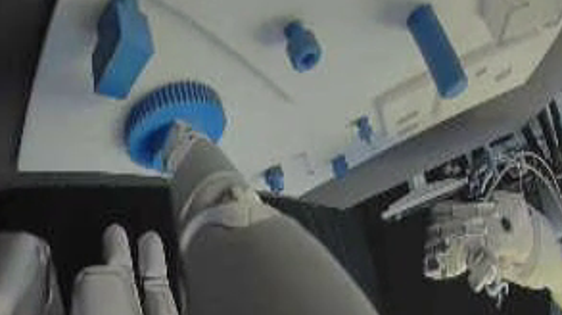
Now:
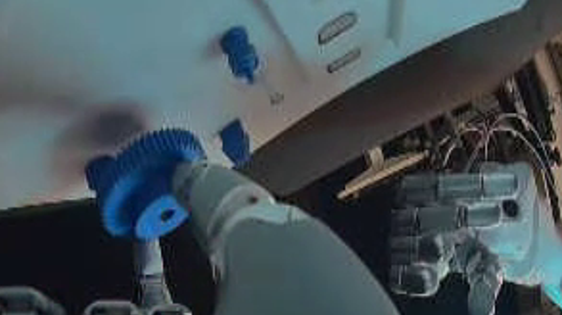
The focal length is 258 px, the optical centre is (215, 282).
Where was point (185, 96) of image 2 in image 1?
[329, 142]
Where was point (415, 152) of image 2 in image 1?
[455, 179]
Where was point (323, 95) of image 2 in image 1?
[391, 142]
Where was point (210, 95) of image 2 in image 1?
[339, 141]
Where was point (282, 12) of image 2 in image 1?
[386, 114]
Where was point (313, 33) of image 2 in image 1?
[396, 120]
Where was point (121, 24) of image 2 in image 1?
[331, 113]
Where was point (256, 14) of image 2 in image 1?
[374, 112]
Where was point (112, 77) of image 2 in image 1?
[312, 130]
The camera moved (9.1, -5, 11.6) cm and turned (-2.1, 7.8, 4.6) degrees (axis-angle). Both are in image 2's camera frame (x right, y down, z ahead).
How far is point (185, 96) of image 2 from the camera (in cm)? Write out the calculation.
In image 1: (329, 142)
Lens distortion: too large to triangulate
Depth ≈ 12.7 cm
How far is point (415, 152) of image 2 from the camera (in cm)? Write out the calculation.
In image 1: (455, 179)
Lens distortion: too large to triangulate
Depth ≈ 107.4 cm
